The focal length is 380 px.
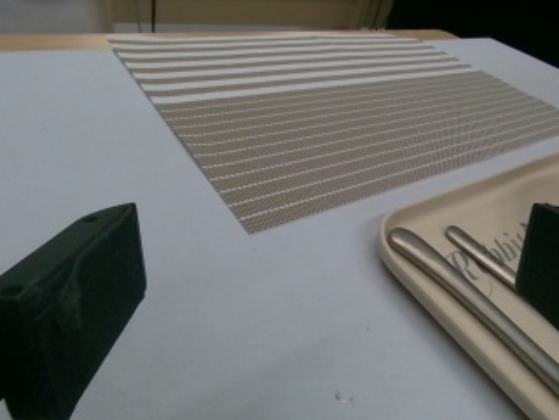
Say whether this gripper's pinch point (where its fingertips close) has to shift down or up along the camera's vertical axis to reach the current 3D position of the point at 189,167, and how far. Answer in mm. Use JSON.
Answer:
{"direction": "up", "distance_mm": 30}

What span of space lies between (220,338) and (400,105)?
306mm

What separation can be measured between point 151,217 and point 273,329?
92 millimetres

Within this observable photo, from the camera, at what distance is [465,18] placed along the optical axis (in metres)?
1.302

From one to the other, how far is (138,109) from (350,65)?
0.847ft

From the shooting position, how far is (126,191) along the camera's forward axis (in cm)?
22.0

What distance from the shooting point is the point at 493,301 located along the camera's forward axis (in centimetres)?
20.0

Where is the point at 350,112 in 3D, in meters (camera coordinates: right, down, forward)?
(0.065, -0.089, 0.347)

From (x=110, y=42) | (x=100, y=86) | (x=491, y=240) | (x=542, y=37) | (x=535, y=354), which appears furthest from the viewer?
(x=542, y=37)

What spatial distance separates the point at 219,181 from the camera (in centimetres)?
24.1

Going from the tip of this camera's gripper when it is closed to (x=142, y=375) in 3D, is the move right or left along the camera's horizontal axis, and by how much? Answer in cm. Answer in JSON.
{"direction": "left", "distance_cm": 6.6}

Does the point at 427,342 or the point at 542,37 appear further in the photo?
the point at 542,37

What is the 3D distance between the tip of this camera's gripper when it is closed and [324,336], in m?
0.082

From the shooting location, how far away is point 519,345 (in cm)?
17.4

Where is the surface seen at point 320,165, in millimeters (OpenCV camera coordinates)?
(30, -32, 274)

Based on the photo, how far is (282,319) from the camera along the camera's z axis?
17.5cm

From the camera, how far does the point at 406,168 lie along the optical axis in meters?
0.291

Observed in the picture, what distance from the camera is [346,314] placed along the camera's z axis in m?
0.183

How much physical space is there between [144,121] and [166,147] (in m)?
0.037

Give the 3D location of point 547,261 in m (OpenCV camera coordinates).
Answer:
(0.062, 0.012, 0.086)

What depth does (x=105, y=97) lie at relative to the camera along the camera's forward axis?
294mm

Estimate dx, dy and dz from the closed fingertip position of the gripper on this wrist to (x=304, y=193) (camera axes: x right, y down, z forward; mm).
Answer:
(4, -13, 136)

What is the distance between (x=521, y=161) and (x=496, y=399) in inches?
9.74

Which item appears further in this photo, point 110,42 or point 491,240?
point 110,42

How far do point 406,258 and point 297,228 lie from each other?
0.208 ft

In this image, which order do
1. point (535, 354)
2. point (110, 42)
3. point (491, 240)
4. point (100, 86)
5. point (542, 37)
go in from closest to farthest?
point (535, 354)
point (491, 240)
point (100, 86)
point (110, 42)
point (542, 37)
